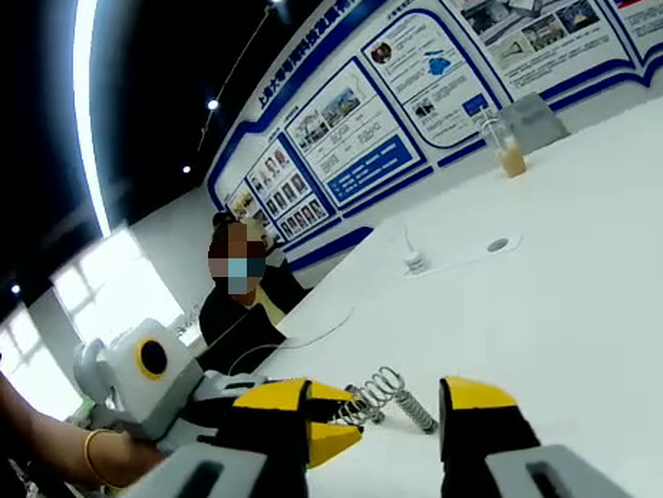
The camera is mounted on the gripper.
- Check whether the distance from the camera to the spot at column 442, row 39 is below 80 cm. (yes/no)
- No.
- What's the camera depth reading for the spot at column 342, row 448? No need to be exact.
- Looking through the camera, the spot at column 342, row 448 is about 13 cm away.
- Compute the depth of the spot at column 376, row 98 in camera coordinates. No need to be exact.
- The range from the camera to the spot at column 376, row 98 is 221 cm.
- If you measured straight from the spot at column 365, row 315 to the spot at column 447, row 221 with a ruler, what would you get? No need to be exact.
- Between the spot at column 365, row 315 and the spot at column 447, row 221, the distance is 36 cm.
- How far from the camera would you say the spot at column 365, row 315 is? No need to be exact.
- Seen from the camera, the spot at column 365, row 315 lies at a depth of 58 cm.
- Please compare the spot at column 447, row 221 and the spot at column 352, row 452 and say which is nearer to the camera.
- Between the spot at column 352, row 452 and the spot at column 447, row 221, the nearer to the camera turns out to be the spot at column 352, row 452.
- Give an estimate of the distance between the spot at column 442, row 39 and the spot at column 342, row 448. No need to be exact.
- The spot at column 442, row 39 and the spot at column 342, row 448 are 227 cm apart.
